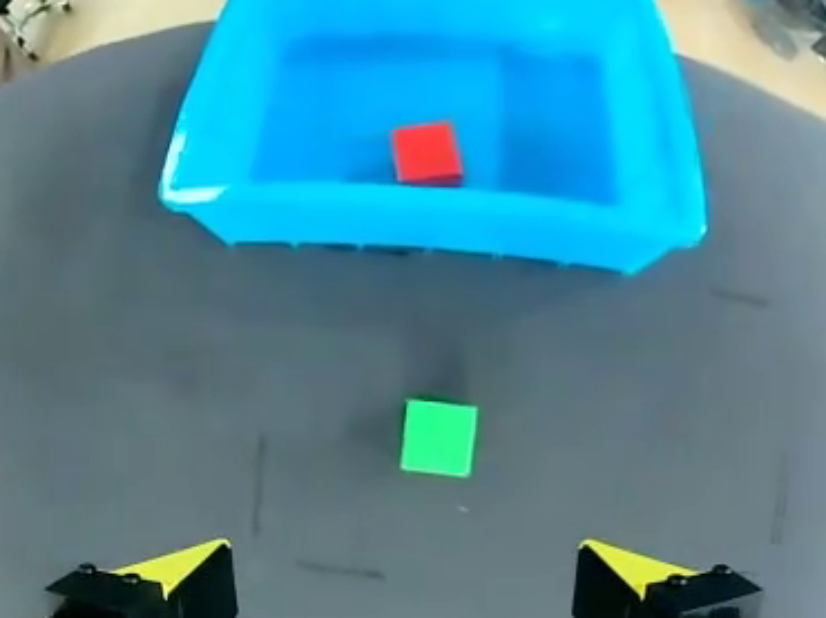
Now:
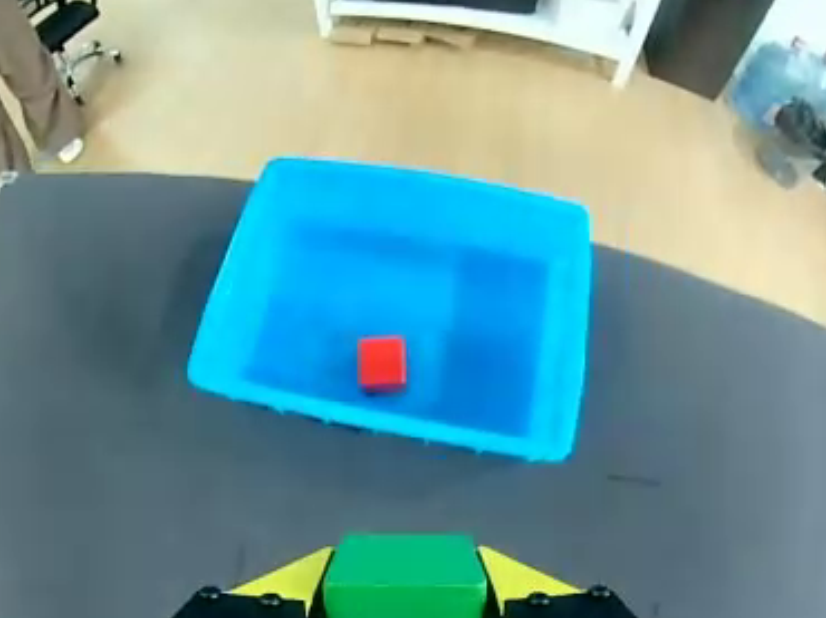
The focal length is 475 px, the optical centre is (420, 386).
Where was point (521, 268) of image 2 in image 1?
[571, 62]
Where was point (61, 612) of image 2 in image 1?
[50, 571]
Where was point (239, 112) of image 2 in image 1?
hidden
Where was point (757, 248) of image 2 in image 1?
hidden
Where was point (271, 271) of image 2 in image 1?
[264, 85]
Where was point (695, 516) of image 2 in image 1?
[807, 343]
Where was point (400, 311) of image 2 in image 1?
[435, 107]
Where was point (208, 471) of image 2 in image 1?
[204, 340]
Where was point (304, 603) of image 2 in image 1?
on the gripper
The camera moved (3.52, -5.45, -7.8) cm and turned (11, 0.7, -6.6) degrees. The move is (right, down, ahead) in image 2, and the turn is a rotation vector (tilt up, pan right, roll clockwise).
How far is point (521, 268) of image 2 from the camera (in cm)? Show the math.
In image 1: (571, 62)
Lens distortion: too large to triangulate
Depth ≈ 34.7 cm
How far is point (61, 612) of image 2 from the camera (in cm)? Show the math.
In image 1: (50, 571)
Lens distortion: too large to triangulate
Depth ≈ 27.6 cm
